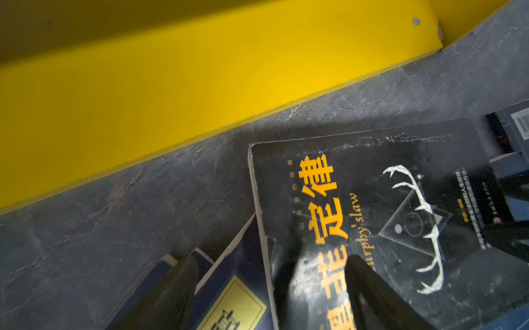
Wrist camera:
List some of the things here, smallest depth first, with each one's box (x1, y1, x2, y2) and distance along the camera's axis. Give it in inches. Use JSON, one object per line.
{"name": "dark blue book", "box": [187, 215, 275, 330], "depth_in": 4.7}
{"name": "dark blue book", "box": [109, 248, 214, 327], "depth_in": 5.4}
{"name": "black book", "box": [249, 120, 529, 330], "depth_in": 5.8}
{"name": "yellow box", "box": [0, 0, 442, 213], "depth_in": 5.9}

